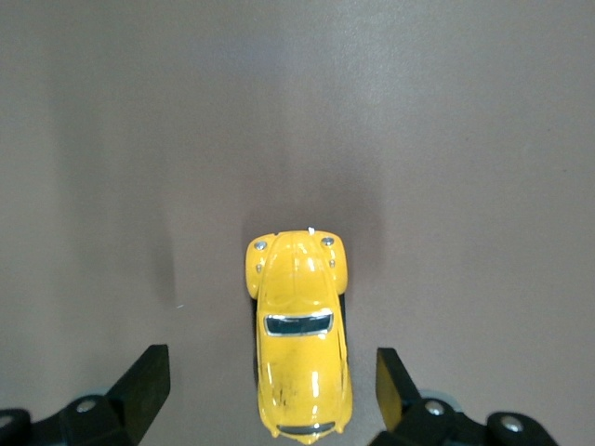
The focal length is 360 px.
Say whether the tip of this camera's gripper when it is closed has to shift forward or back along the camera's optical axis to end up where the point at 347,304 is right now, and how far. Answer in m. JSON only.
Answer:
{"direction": "forward", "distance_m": 0.022}

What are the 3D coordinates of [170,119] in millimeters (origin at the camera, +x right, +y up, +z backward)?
(-63, 51, -175)

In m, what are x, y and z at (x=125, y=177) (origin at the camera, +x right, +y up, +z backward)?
(-0.086, 0.023, -0.178)

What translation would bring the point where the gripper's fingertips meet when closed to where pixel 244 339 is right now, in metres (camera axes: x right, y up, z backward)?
(-0.018, 0.000, -0.023)

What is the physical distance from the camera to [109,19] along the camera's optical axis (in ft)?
0.561

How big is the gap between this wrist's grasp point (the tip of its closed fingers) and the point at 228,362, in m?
0.038

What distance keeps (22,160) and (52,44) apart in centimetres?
5.8

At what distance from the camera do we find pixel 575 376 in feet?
0.618

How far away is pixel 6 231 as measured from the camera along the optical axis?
0.589 ft

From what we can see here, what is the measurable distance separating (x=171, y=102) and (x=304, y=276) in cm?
10.6

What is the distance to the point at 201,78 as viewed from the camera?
17.4 cm

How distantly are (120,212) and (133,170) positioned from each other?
0.87 inches

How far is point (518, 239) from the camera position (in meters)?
0.182

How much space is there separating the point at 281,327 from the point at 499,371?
123mm

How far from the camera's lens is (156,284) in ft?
0.599

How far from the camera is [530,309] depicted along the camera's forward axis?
18.5cm

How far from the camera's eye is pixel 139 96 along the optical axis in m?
0.174

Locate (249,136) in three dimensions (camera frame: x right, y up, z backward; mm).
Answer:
(-25, 43, -177)

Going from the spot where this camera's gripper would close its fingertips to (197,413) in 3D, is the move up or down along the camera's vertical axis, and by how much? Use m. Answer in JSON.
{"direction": "down", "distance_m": 0.041}

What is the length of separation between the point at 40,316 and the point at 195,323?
8.0cm

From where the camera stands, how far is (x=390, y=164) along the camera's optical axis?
7.02 inches

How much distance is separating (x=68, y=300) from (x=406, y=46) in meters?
0.212
